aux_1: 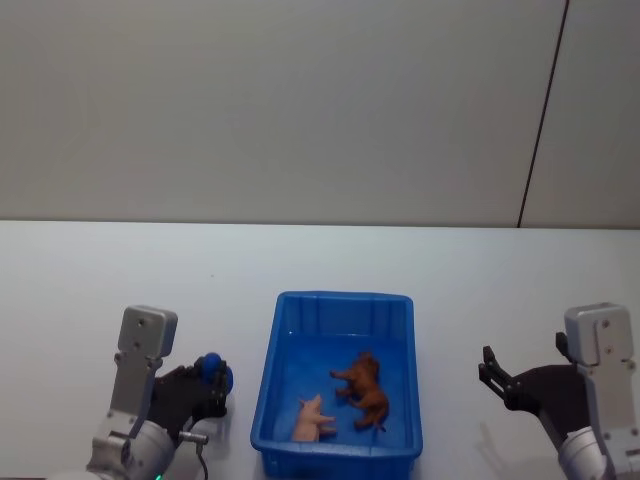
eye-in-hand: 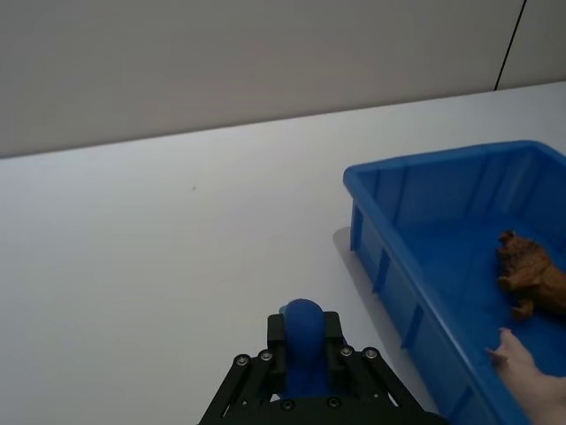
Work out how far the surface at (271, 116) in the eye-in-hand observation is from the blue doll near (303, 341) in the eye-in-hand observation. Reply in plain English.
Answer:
They're about 390 millimeters apart.
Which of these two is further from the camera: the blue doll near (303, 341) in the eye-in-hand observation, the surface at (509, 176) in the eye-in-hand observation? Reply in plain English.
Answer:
The surface at (509, 176) in the eye-in-hand observation is further away.
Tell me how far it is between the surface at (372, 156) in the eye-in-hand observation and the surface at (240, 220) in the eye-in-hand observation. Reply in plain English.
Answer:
Straight line: 187 millimeters.
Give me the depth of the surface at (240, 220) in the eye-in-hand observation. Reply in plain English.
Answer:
Approximately 327 millimeters.
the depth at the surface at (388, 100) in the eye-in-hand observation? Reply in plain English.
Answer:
Roughly 530 millimeters.
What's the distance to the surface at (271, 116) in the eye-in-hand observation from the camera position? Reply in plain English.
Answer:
It's roughly 496 millimeters from the lens.
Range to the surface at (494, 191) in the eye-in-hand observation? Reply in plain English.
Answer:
The depth is 300 millimeters.
